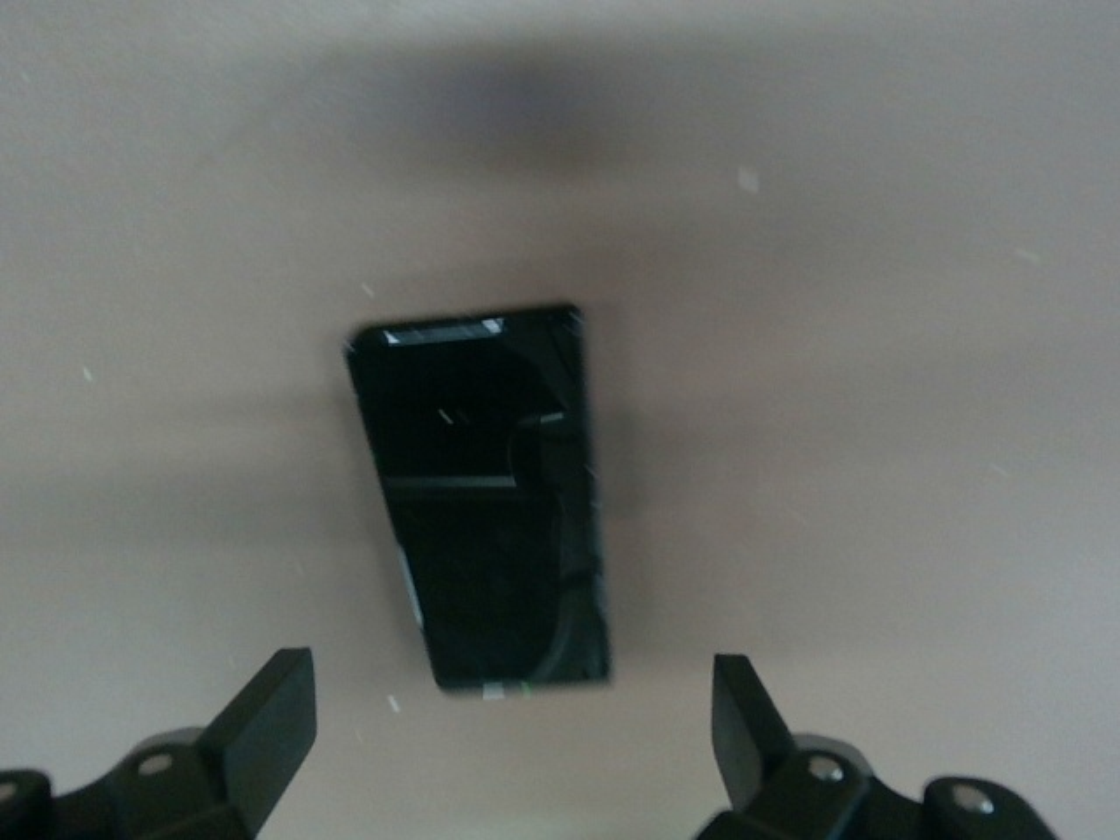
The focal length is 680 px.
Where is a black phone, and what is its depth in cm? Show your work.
Pixel: (473, 401)
Opposite edges: (388, 508), (596, 491)
Size in pixels = √((596 - 388)² + (508 - 491)²) = 209 px
Physical size ≈ 7.0 cm
Distance = focal length × physical size / size in pixels = 680 × 7.0 / 209 = 22.8 cm
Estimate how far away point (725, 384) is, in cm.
22.1
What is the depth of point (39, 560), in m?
0.245
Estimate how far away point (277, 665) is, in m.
0.138
